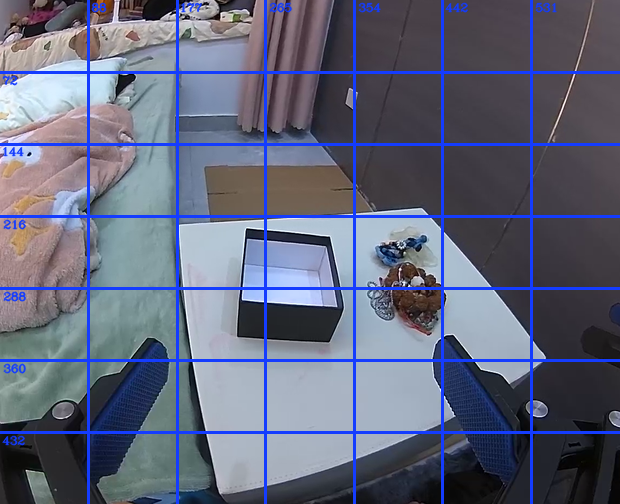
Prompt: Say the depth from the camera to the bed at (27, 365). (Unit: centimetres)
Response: 24.7 cm

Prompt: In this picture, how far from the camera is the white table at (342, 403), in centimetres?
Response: 30.7 cm

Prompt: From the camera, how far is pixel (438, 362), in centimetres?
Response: 10.5 cm

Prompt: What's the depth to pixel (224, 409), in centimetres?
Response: 27.8 cm

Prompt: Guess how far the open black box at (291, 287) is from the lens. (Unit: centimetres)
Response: 41.3 cm

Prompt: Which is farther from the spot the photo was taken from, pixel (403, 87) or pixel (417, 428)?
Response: pixel (403, 87)

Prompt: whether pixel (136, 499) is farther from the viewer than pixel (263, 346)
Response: no

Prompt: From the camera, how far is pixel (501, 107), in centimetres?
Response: 75.0 cm

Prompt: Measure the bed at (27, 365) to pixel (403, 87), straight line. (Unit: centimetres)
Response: 134.1 cm

